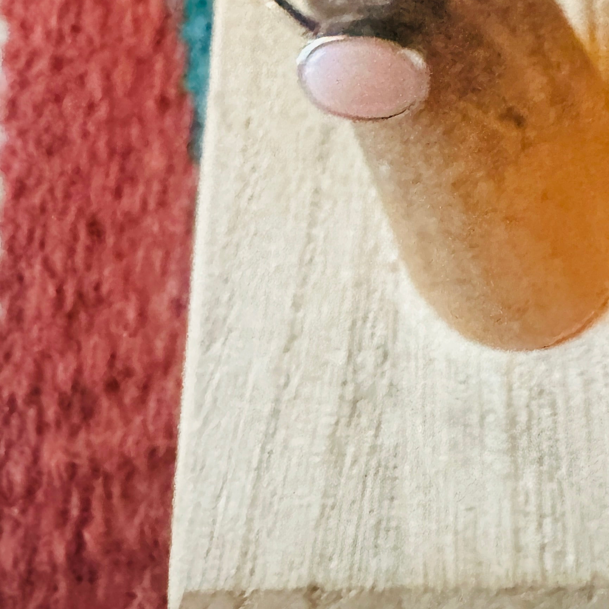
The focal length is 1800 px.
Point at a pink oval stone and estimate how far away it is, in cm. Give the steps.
Pixel: (362, 77)
Edges: (299, 68), (427, 86)
Apparent size = sqrt((427 - 299)^2 + (86 - 68)^2) = 129 px
Actual size ≈ 1.2 cm
Distance from the camera = focal length * actual size / apparent size = 1800 * 1.2 / 129 = 16.7 cm
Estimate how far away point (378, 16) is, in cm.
16.1
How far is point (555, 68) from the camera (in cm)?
17.7
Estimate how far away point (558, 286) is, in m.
0.18
